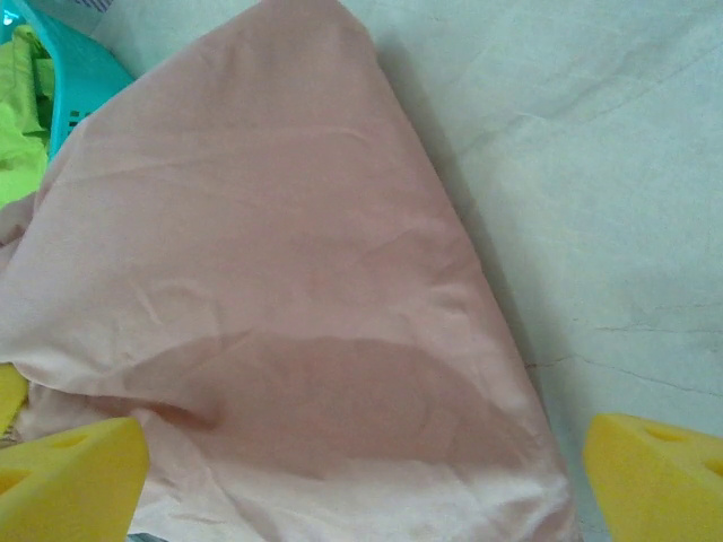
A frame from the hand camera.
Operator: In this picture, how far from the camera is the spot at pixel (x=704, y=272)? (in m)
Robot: 0.18
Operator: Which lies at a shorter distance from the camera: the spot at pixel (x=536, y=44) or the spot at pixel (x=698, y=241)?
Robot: spot at pixel (x=698, y=241)
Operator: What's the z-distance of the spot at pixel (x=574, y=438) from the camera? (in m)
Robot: 0.22
